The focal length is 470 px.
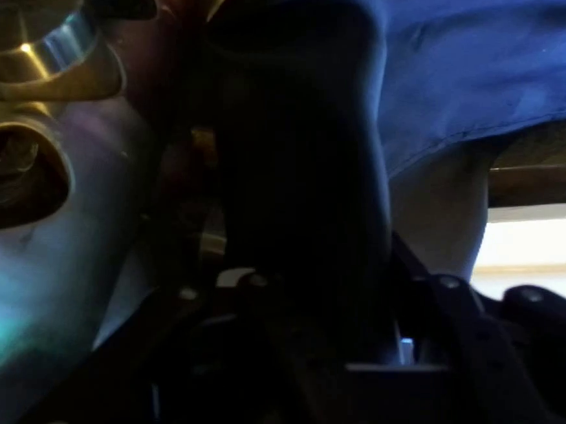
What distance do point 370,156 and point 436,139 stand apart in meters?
0.22

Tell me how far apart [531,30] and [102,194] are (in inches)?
10.46

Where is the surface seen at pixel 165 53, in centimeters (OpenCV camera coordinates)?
(-5.0, -6.8, 19.8)

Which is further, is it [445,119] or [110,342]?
[445,119]

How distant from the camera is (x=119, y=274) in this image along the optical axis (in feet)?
0.51

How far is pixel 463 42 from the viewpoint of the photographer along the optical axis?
299 millimetres

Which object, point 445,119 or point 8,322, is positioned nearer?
point 8,322

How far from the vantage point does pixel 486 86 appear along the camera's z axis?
0.33 meters

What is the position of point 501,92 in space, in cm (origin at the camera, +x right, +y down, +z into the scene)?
(14.3, -8.0, 33.0)

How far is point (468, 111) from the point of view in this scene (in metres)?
0.34

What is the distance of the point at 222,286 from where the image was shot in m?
0.13

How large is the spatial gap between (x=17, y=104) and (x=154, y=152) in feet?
0.17

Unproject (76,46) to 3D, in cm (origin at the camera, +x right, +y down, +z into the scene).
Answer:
(-6.5, -5.2, 14.3)

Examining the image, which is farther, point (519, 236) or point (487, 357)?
point (519, 236)

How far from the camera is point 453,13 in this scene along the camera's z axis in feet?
0.93

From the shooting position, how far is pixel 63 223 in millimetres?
132

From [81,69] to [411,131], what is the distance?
24.4 cm

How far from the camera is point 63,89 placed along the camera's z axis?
14.9cm

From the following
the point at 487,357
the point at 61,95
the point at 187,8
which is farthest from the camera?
the point at 187,8

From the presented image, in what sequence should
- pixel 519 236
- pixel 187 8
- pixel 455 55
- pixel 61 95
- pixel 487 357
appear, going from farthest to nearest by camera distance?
pixel 519 236, pixel 455 55, pixel 187 8, pixel 61 95, pixel 487 357

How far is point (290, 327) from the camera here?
0.327 feet

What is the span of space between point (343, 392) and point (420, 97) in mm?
278
